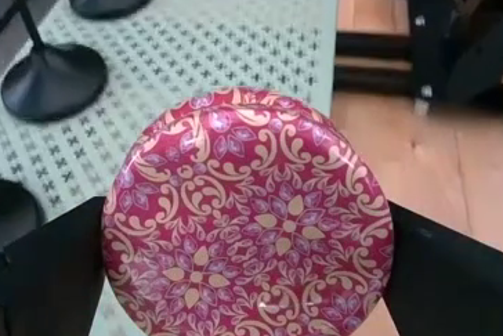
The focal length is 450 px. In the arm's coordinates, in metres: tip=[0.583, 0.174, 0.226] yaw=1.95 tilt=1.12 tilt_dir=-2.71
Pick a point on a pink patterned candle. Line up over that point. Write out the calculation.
Pink patterned candle: pixel (249, 226)
Where the gripper would land: (237, 218)
Offset right in the picture ~ 0.002 m
Offset up in the picture ~ -0.014 m
Picture right, in the arm's axes = (cos(yaw), sin(yaw)) = (cos(1.95), sin(1.95)) = (-0.370, 0.929)
Picture up, in the arm's axes = (-sin(yaw), cos(yaw)) = (-0.929, -0.370)
Move = offset right * picture right + offset up * picture up = 0.002 * (-0.370, 0.929) + (-0.014) * (-0.929, -0.370) = (0.012, 0.007) m
New position = tip + move = (0.583, 0.174) + (0.012, 0.007) = (0.595, 0.181) m
Distance to move = sqrt(0.012**2 + 0.007**2) = 0.014 m
Already lined up (within 0.02 m)? 0.014 < 0.02, so yes
